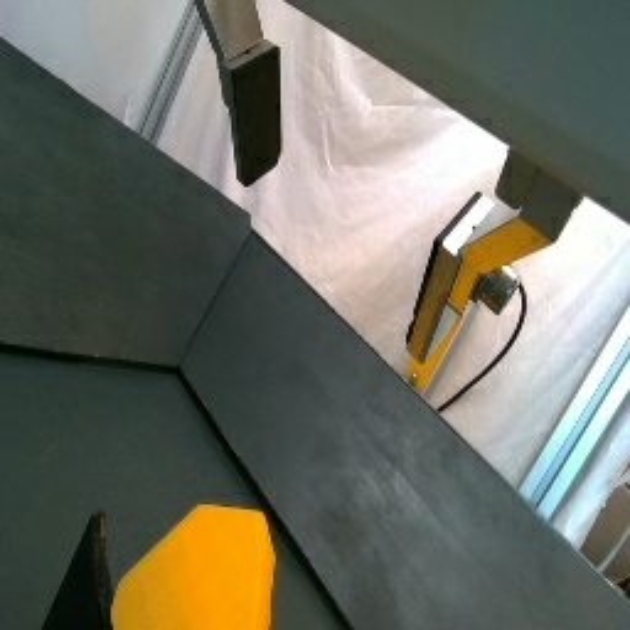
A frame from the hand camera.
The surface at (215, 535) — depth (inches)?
6.5 inches

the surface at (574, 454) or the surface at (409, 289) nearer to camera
The surface at (574, 454)

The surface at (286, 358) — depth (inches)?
19.1 inches

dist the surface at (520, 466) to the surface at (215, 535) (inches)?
17.7 inches

